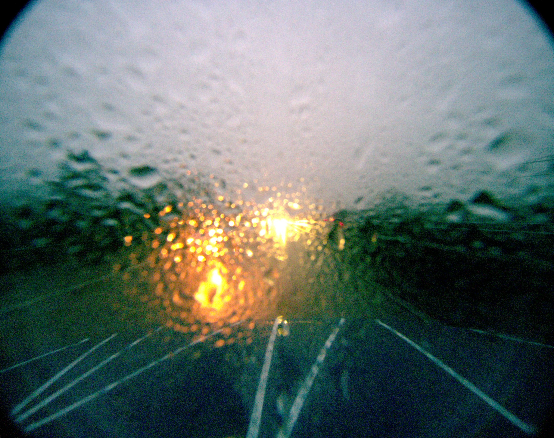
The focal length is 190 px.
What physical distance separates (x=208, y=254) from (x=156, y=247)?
6.58 meters

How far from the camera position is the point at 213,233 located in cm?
896

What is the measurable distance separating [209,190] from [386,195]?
184 feet

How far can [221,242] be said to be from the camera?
30.0 ft

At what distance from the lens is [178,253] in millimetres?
10204

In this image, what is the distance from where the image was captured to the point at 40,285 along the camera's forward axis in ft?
18.0

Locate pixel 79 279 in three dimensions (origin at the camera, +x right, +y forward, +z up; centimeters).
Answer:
(-613, 602, -181)

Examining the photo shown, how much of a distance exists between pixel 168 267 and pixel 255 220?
71.5m

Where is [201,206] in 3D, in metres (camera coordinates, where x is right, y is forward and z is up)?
(-15.77, 40.17, 2.94)

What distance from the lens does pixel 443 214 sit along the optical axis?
88.8 feet

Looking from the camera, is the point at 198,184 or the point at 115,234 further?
the point at 198,184

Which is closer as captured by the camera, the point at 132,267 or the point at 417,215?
the point at 132,267

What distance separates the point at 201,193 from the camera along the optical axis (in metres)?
34.9

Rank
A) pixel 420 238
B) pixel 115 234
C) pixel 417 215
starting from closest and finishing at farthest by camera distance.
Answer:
1. pixel 420 238
2. pixel 115 234
3. pixel 417 215

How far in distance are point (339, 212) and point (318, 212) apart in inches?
2787

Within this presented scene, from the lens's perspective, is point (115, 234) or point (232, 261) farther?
point (115, 234)

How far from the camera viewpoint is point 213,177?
42.1 metres

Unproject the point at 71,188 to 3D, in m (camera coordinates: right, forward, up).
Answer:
(-38.99, 36.80, 6.11)

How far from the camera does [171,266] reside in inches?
289

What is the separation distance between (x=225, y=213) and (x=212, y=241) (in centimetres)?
5004

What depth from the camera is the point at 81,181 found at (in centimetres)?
3820

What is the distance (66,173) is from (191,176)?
78.3 ft

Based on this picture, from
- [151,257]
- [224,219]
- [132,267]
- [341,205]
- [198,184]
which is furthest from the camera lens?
[341,205]
